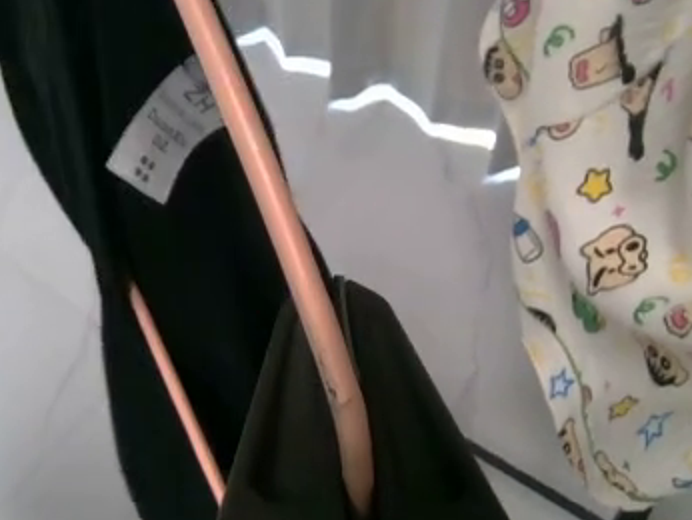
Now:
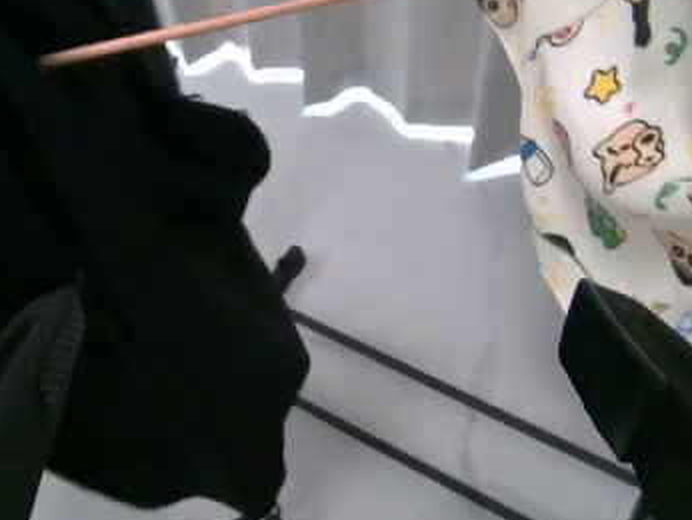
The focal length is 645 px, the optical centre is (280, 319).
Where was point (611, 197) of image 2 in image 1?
[593, 298]
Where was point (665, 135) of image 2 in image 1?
[648, 245]
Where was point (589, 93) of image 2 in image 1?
[581, 189]
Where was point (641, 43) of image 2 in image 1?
[634, 154]
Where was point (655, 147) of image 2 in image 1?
[638, 255]
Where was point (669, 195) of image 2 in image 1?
[646, 311]
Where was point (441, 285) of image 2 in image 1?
[429, 314]
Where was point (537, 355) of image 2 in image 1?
[516, 391]
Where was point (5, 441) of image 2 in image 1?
on the gripper
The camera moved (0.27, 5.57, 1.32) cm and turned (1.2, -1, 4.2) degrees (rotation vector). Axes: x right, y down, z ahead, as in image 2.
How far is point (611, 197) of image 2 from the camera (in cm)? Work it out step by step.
Match in image 1: (593, 298)
Lens distortion: small
Without the rotation = (593, 298) rotated by (-1.2, 1, -4.2) degrees = (605, 288)
Disparity in y = 288 - 197 = 91 px
Pixels from centre = 288 - 319 = -31 px
Depth = (focal length × move down - pixels from centre × move ahead) / disparity = (645 × 5.57 - (-31) × 1.32) / 91 = (3592.65 - (-40.92)) / 91 = 3633.57 / 91 = 39.9 cm
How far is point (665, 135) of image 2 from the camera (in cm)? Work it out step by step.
Match in image 1: (648, 245)
Lens distortion: small
Without the rotation = (648, 245) rotated by (-1.2, 1, -4.2) degrees = (656, 231)
Disparity in y = 231 - 135 = 96 px
Pixels from centre = 231 - 319 = -88 px
Depth = (focal length × move down - pixels from centre × move ahead) / disparity = (645 × 5.57 - (-88) × 1.32) / 96 = (3592.65 - (-116.16)) / 96 = 3708.81 / 96 = 38.6 cm
